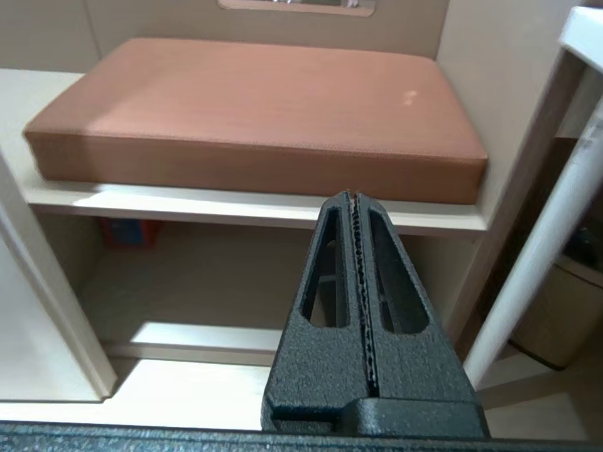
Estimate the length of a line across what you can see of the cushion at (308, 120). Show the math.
True span ≈ 67.6 cm
Endpoints: (47, 105), (475, 130)
Apparent span = √((475 - 47)² + (130 - 105)²) = 429 px
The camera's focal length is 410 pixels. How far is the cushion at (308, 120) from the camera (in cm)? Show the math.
Distance from the camera = focal length × true span / apparent span = 410 × 67.6 / 429 = 64.6 cm
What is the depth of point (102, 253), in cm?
99.9
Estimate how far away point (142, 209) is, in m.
0.60
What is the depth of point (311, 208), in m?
0.61
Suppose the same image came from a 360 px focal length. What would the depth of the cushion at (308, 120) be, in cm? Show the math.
Distance from the camera = focal length × true span / apparent span = 360 × 67.6 / 429 = 56.7 cm
